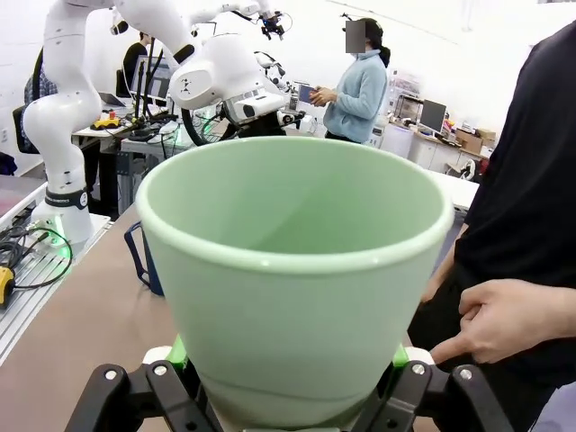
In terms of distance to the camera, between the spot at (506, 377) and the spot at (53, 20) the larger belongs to the spot at (53, 20).
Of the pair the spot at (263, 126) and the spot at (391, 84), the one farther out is the spot at (391, 84).
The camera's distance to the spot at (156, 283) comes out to 47.6 cm.
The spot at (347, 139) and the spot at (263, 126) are 155.9 cm apart.
